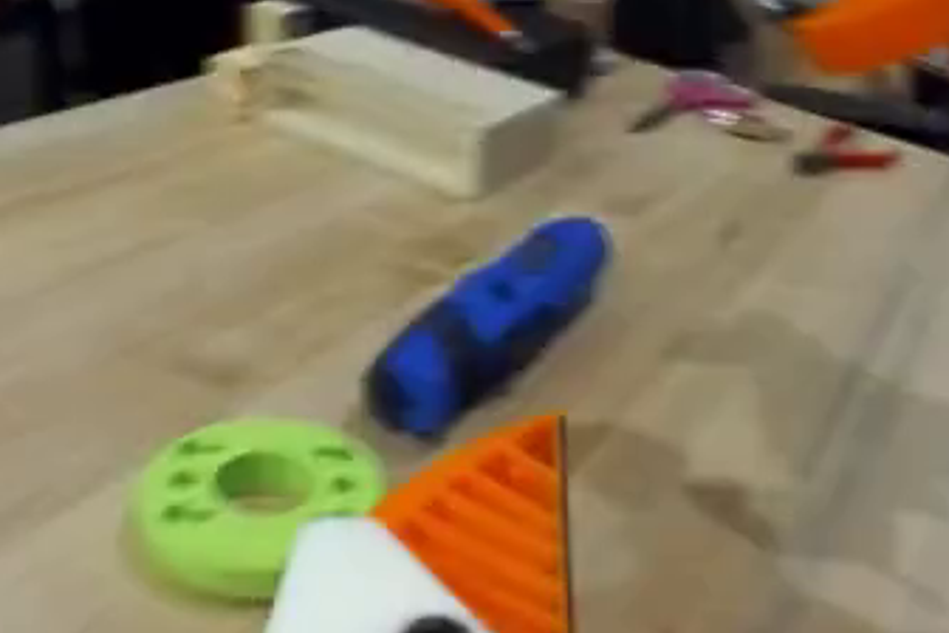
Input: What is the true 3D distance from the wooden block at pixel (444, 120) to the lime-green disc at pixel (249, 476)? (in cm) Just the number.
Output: 35.1
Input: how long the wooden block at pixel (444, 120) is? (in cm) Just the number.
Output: 21.2
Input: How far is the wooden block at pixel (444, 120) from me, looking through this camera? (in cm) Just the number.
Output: 67.9
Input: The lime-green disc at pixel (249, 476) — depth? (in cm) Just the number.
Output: 39.7
